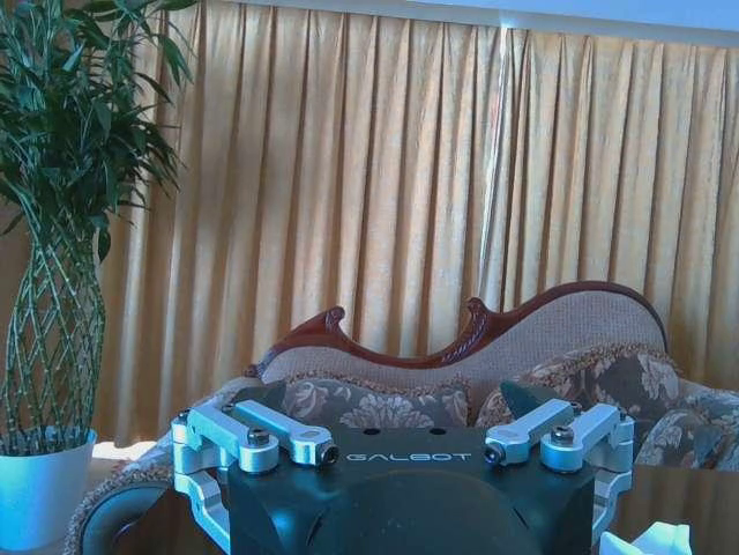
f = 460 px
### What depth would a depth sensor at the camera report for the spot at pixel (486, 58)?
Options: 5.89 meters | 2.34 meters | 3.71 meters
2.34 meters

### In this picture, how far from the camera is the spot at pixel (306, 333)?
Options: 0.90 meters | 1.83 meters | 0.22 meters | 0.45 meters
1.83 meters

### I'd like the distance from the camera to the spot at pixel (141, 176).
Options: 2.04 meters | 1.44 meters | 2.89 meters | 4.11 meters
2.04 meters

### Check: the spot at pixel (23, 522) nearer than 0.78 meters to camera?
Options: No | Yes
No

